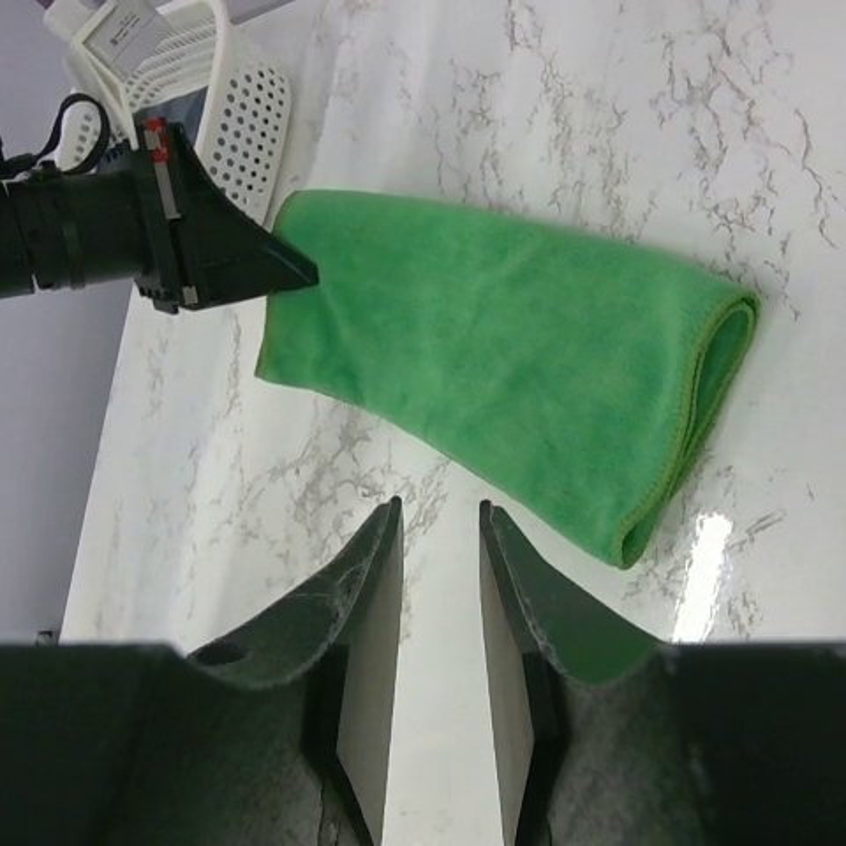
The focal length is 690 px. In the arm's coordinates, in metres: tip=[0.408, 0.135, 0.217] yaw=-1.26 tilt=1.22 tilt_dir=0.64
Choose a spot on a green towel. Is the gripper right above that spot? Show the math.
Green towel: at (563, 360)
Spot straight below the gripper: (749, 549)
Gap right in the image ≈ -0.079 m
Gap up in the image ≈ 0.099 m
Image right, in the arm's axes = (cos(yaw), sin(yaw)) = (cos(-1.26), sin(-1.26)) = (0.306, -0.952)
Image up, in the arm's axes = (-sin(yaw), cos(yaw)) = (0.952, 0.306)
Move = gap right * image right + gap up * image up = -0.079 * (0.306, -0.952) + 0.099 * (0.952, 0.306) = (0.070, 0.106) m
Target = tip + move = (0.408, 0.135) + (0.070, 0.106) = (0.478, 0.241) m
Distance to move = sqrt(0.070^2 + 0.106^2) = 0.127 m
Lined up (within 0.02 m)? 0.127 >= 0.02, so no
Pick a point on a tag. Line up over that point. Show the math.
Tag: at (131, 30)
Spot straight below the gripper: (749, 549)
Gap right in the image ≈ -0.215 m
Gap up in the image ≈ 0.262 m
Image right, in the arm's axes = (cos(yaw), sin(yaw)) = (cos(-1.26), sin(-1.26)) = (0.306, -0.952)
Image up, in the arm's axes = (-sin(yaw), cos(yaw)) = (0.952, 0.306)
Move = gap right * image right + gap up * image up = -0.215 * (0.306, -0.952) + 0.262 * (0.952, 0.306) = (0.184, 0.285) m
Target = tip + move = (0.408, 0.135) + (0.184, 0.285) = (0.592, 0.420) m
Distance to move = sqrt(0.184^2 + 0.285^2) = 0.339 m
Lined up before moving (within 0.02 m)? 0.339 >= 0.02, so no
